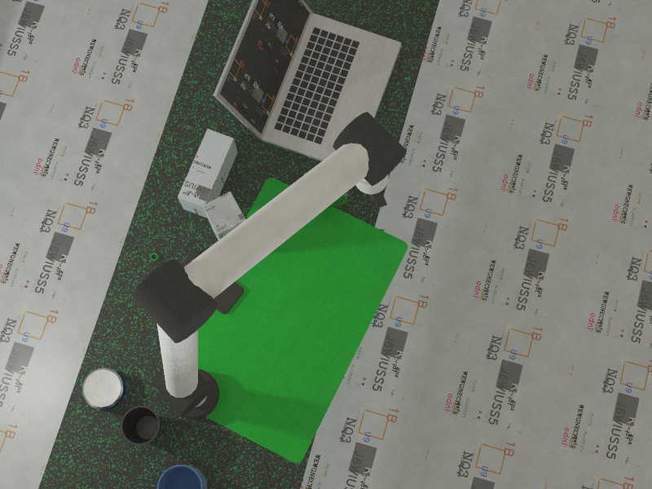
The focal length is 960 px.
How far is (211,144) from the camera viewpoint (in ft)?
6.769

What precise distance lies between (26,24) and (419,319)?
149.9 centimetres

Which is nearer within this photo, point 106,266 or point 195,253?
point 195,253

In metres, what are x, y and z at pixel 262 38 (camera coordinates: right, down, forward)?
(-0.138, -0.444, 2.080)

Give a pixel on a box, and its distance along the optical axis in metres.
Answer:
[208,172], 2.048 metres

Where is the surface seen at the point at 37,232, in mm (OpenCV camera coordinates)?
(-842, -34, 2811)

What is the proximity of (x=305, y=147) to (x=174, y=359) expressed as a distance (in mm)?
773

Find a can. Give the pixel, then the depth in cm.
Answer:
[103,389], 199.8 cm

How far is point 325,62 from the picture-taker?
2.198m

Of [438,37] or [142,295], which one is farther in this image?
[438,37]

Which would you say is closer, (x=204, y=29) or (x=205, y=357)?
(x=205, y=357)

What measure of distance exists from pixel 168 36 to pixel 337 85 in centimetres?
97.0

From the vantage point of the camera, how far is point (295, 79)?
2.187 meters

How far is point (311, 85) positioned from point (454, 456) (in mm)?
1130

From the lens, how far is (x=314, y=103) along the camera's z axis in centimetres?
217.4

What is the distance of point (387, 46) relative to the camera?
7.246ft

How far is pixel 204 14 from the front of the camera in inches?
88.15

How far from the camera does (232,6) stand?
7.361ft

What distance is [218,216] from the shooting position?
6.263 feet
